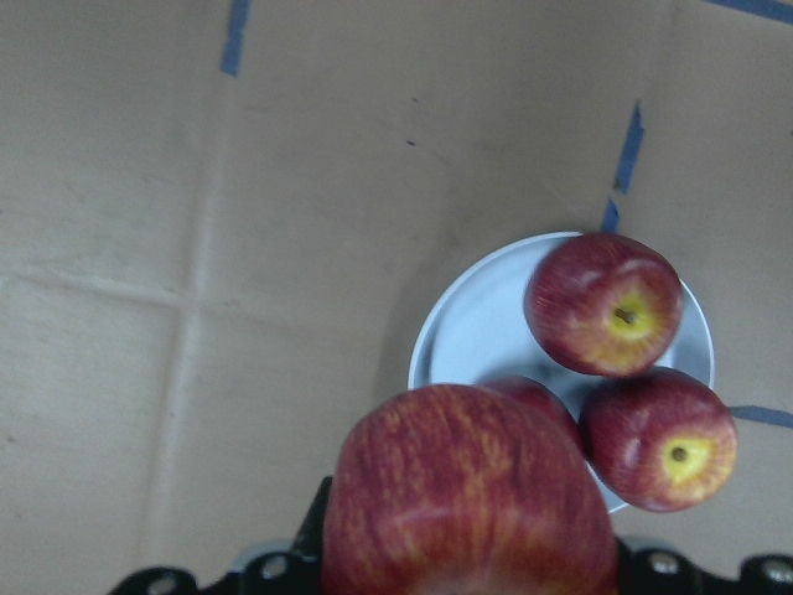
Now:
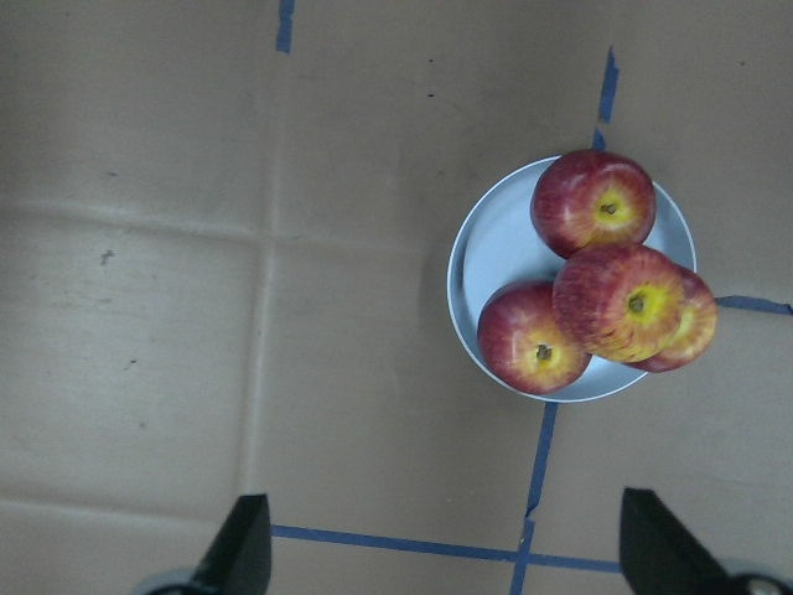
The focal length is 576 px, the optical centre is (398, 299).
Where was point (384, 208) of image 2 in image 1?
[342, 276]
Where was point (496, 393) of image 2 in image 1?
hidden
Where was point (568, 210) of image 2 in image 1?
[576, 316]
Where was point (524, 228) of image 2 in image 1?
[512, 314]
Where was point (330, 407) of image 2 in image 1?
[257, 510]
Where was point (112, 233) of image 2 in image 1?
out of view
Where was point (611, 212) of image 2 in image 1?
[629, 321]
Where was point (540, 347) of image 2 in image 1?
hidden
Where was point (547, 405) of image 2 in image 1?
hidden
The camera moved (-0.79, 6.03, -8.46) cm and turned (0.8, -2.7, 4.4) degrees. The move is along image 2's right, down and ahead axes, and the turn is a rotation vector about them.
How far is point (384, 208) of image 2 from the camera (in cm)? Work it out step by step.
Match in image 1: (342, 276)
Lens distortion: small
With the camera's turn undone = (342, 276) rotated by (-0.8, 2.7, -4.4) degrees = (368, 287)
Parallax in y = 287 - 208 = 79 px
Pixels from centre = 287 - 299 = -12 px
Depth = (focal length · move down - pixels from centre · move ahead) / parallax = (576 · 6.03 - (-12) · (-8.46)) / 79 = (3473.28 - 101.52) / 79 = 3371.76 / 79 = 42.7 cm
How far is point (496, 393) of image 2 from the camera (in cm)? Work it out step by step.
Match in image 1: hidden, so can't triangulate
Depth ≈ 45.3 cm
